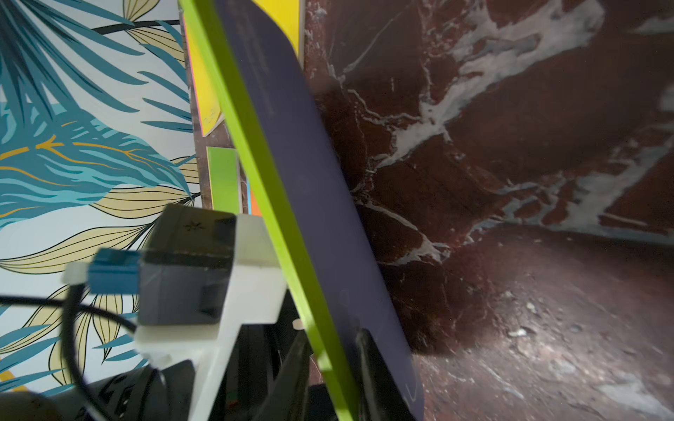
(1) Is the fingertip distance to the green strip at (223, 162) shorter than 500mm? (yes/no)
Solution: yes
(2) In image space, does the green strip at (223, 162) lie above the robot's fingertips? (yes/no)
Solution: yes
